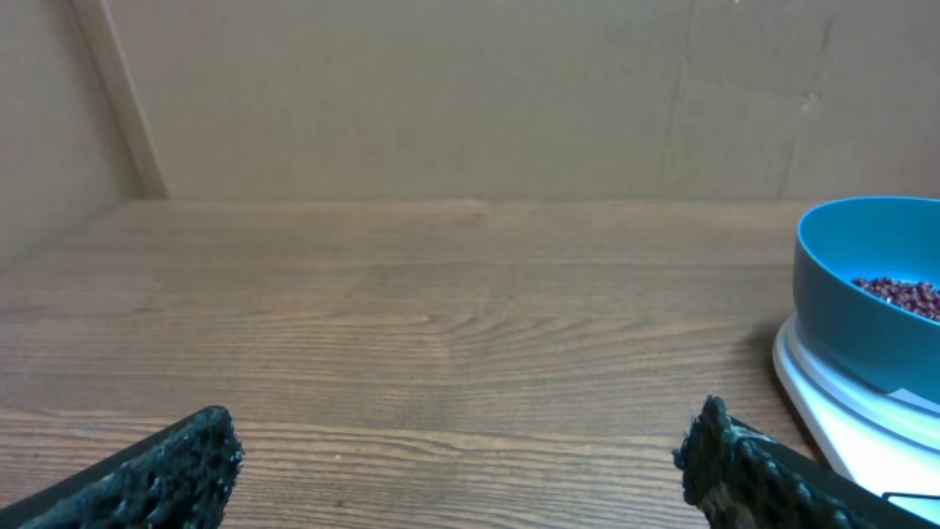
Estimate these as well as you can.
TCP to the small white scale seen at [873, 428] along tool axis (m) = 0.123
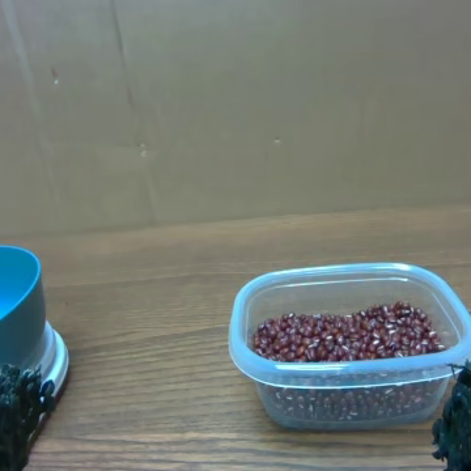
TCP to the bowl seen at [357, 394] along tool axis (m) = 0.124
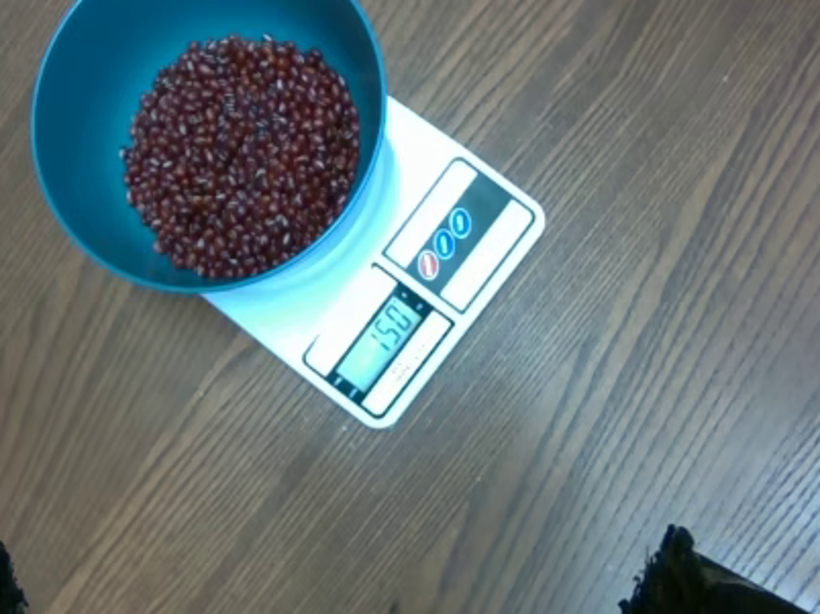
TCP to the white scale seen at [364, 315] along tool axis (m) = 0.264
